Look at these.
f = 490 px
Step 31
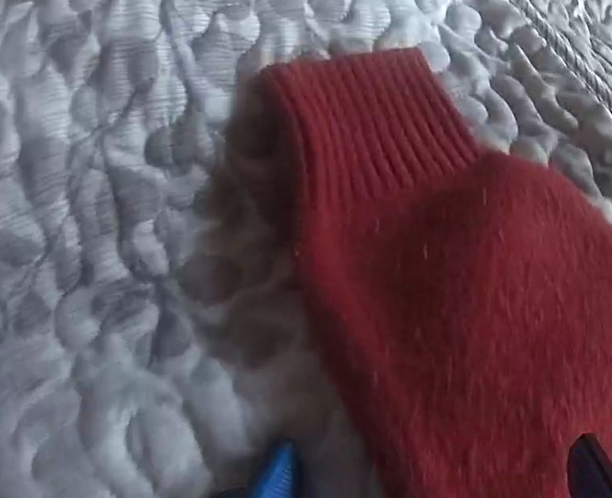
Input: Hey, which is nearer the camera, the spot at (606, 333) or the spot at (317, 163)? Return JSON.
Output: {"result": "spot at (606, 333)"}
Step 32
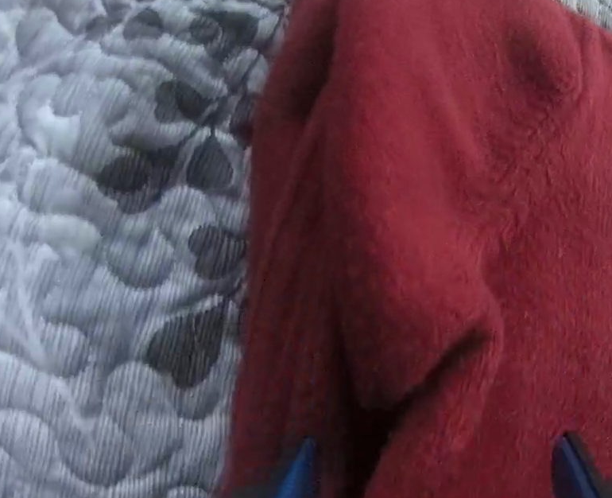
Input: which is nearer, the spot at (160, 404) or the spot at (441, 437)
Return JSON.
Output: {"result": "spot at (441, 437)"}
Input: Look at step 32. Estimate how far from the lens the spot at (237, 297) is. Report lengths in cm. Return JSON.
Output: {"result_cm": 17.6}
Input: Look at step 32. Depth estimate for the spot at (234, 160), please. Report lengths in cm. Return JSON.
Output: {"result_cm": 18.9}
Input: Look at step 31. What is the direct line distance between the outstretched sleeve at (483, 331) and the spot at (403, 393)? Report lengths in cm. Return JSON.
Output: {"result_cm": 3.0}
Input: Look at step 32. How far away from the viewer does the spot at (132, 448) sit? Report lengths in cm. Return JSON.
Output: {"result_cm": 14.3}
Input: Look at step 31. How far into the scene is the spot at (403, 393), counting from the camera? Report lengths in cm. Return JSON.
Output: {"result_cm": 12.4}
